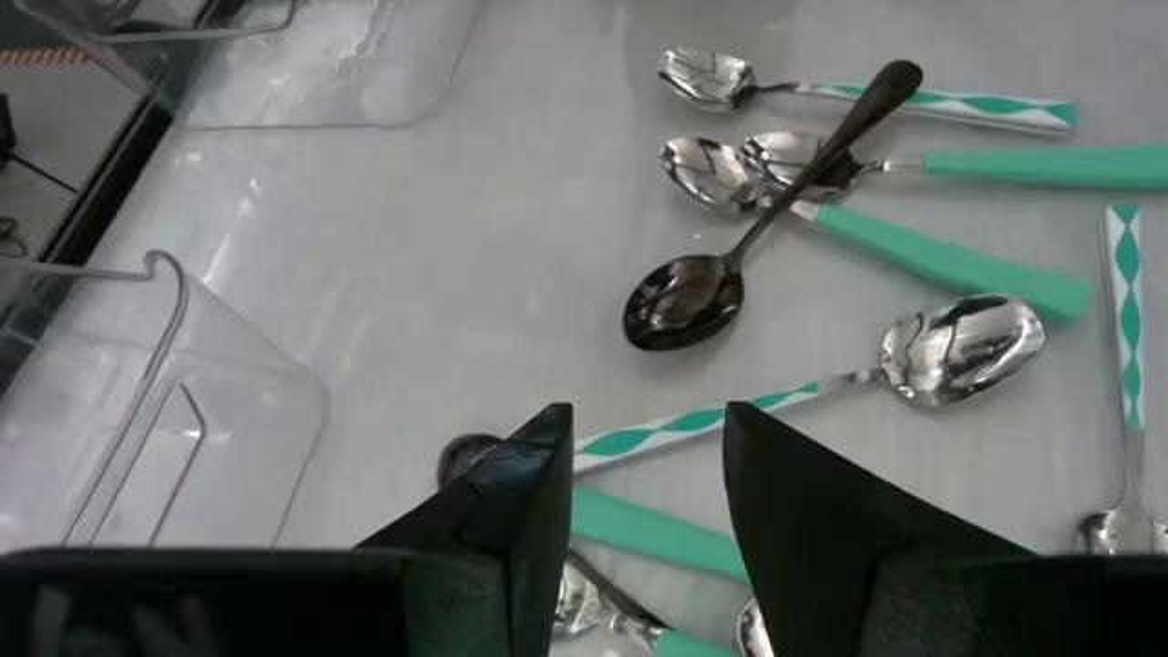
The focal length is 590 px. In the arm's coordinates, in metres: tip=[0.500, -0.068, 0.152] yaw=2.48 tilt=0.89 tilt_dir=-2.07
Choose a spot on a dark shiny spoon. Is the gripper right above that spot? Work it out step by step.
Dark shiny spoon: at (683, 303)
Where the gripper would land: (684, 557)
Gap right in the picture ≈ 0.008 m
Gap up in the picture ≈ 0.102 m
Picture right, in the arm's axes = (cos(yaw), sin(yaw)) = (cos(2.48), sin(2.48)) = (-0.789, 0.614)
Picture up, in the arm's axes = (-sin(yaw), cos(yaw)) = (-0.614, -0.789)
Move = gap right × picture right + gap up × picture up = 0.008 × (-0.789, 0.614) + 0.102 × (-0.614, -0.789) = (-0.069, -0.076) m
New position = tip + move = (0.500, -0.068) + (-0.069, -0.076) = (0.431, -0.144) m
Distance to move = √((-0.069)² + (-0.076)²) = 0.103 m
Lined up (within 0.02 m)? 0.103 ≥ 0.02, so no
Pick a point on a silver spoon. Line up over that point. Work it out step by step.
Silver spoon: at (707, 75)
Where the gripper would land: (684, 557)
Gap right in the picture ≈ 0.032 m
Gap up in the picture ≈ 0.247 m
Picture right, in the arm's axes = (cos(yaw), sin(yaw)) = (cos(2.48), sin(2.48)) = (-0.789, 0.614)
Picture up, in the arm's axes = (-sin(yaw), cos(yaw)) = (-0.614, -0.789)
Move = gap right × picture right + gap up × picture up = 0.032 × (-0.789, 0.614) + 0.247 × (-0.614, -0.789) = (-0.177, -0.175) m
New position = tip + move = (0.500, -0.068) + (-0.177, -0.175) = (0.323, -0.243) m
Distance to move = √((-0.177)² + (-0.175)²) = 0.249 m
Lined up to begin with (within 0.02 m)? 0.249 ≥ 0.02, so no
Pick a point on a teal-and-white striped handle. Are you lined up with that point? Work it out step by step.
Teal-and-white striped handle: at (1121, 218)
Where the gripper would land: (684, 557)
Gap right in the picture ≈ 0.191 m
Gap up in the picture ≈ 0.126 m
Picture right, in the arm's axes = (cos(yaw), sin(yaw)) = (cos(2.48), sin(2.48)) = (-0.789, 0.614)
Picture up, in the arm's axes = (-sin(yaw), cos(yaw)) = (-0.614, -0.789)
Move = gap right × picture right + gap up × picture up = 0.191 × (-0.789, 0.614) + 0.126 × (-0.614, -0.789) = (-0.228, 0.018) m
New position = tip + move = (0.500, -0.068) + (-0.228, 0.018) = (0.272, -0.050) m
Distance to move = √((-0.228)² + 0.018²) = 0.229 m
Lined up (within 0.02 m)? 0.229 ≥ 0.02, so no
